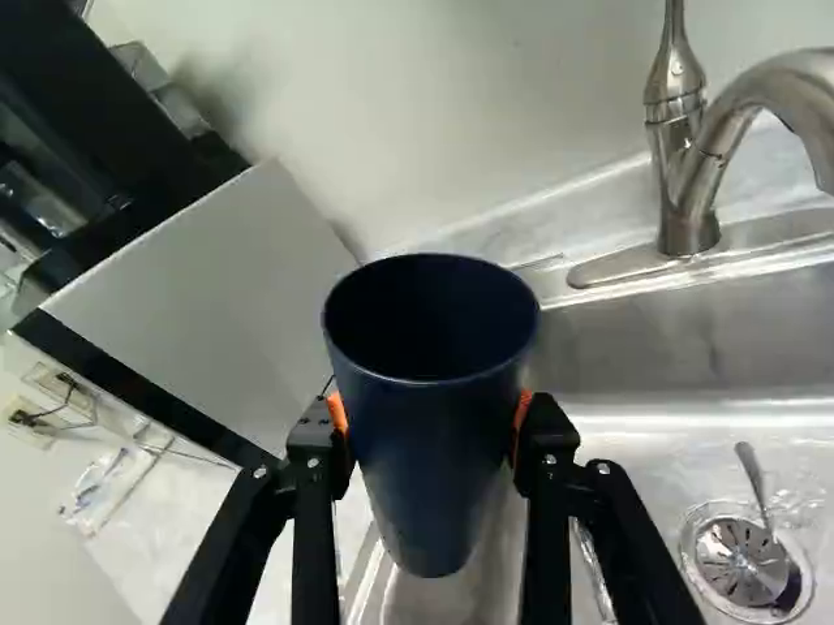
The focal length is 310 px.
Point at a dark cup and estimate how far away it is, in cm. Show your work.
Location: (430, 332)
Edges: (380, 529), (445, 255)
Span in pixels = √((445 - 380)² + (529 - 255)²) = 282 px
Physical span ≈ 14.3 cm
Distance from the camera = focal length × physical span / span in pixels = 310 × 14.3 / 282 = 15.7 cm
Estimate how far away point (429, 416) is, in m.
0.10
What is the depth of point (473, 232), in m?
0.51
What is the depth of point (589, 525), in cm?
11.2
